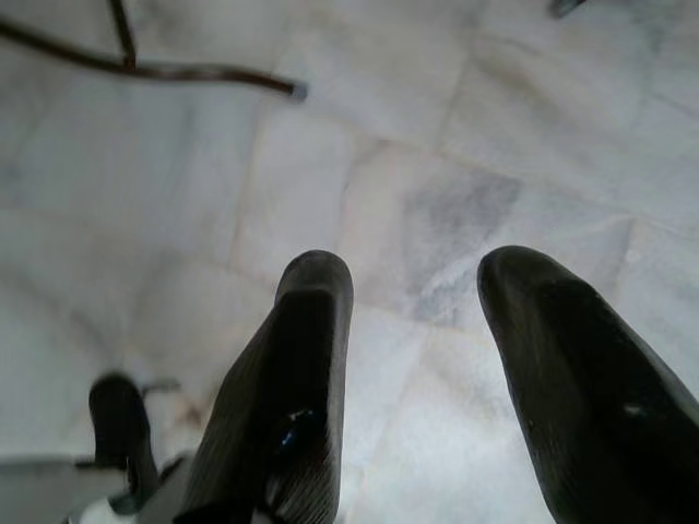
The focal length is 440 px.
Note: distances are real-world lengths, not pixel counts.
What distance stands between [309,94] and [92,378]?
0.505 m

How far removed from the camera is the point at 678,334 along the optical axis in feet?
2.061

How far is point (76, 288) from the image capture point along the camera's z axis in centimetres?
61.1

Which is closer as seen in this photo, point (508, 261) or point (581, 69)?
point (508, 261)

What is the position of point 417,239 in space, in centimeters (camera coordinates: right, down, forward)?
(10.3, -2.2, 62.8)

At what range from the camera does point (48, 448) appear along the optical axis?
0.595 metres

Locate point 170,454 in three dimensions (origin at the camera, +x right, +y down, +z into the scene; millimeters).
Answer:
(-239, 275, 598)

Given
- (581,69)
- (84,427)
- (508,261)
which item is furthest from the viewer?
(581,69)

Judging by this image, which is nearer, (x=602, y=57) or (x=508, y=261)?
(x=508, y=261)

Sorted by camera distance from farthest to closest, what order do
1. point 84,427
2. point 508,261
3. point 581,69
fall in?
point 581,69, point 84,427, point 508,261

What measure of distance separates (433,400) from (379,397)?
0.248ft

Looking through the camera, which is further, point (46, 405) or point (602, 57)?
point (602, 57)

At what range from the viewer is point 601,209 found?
64.1cm

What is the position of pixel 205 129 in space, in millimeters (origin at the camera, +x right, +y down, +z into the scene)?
(-203, -182, 637)

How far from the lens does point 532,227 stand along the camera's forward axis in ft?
2.074

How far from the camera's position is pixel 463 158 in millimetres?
639

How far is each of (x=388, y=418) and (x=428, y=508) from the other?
0.443 ft

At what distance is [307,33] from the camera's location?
65.4 centimetres

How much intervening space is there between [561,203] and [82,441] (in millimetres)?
755

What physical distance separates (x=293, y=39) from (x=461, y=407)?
58.9cm

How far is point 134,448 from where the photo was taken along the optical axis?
1.808ft

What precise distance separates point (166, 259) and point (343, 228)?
253mm

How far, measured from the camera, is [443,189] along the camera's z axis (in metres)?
0.634
